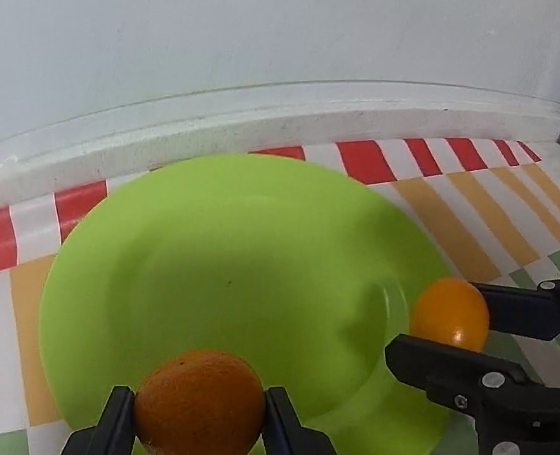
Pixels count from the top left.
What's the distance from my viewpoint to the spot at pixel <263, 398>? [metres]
The spot at pixel <263, 398> sits about 0.103 metres away.

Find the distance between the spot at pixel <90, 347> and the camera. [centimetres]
Around 15.2 centimetres.

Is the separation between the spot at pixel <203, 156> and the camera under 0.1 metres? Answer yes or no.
no

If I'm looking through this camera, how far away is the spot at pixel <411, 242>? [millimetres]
The depth is 228 millimetres.

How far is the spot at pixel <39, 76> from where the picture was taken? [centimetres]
I'd say 18.5 centimetres.

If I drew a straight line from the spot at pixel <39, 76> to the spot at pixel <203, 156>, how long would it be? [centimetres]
Around 12.1 centimetres.

